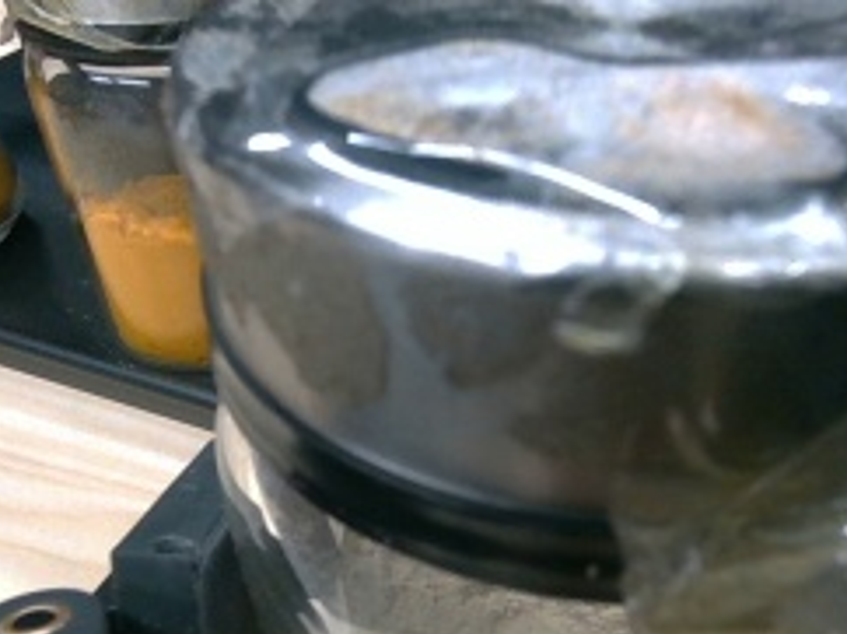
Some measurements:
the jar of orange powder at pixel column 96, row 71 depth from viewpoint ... 16 cm
